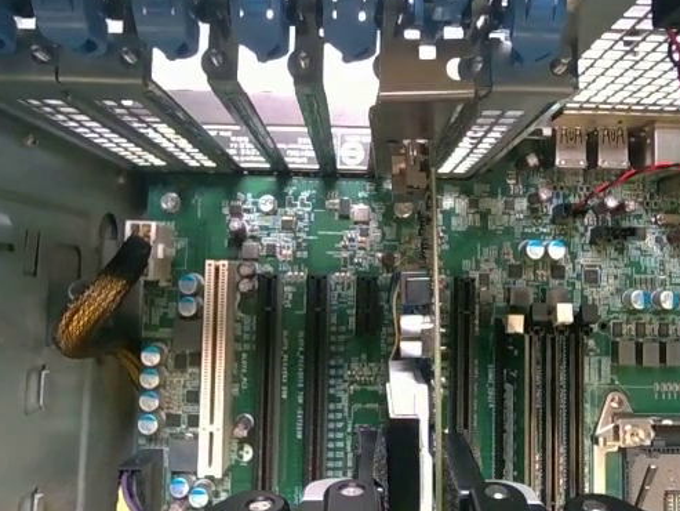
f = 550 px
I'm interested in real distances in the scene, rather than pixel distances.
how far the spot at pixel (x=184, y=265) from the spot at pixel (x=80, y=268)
Around 4.4 centimeters
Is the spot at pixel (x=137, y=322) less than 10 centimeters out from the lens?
Nope
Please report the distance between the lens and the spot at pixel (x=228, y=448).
Around 22.5 centimeters
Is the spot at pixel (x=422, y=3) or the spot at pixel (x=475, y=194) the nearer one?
The spot at pixel (x=422, y=3)
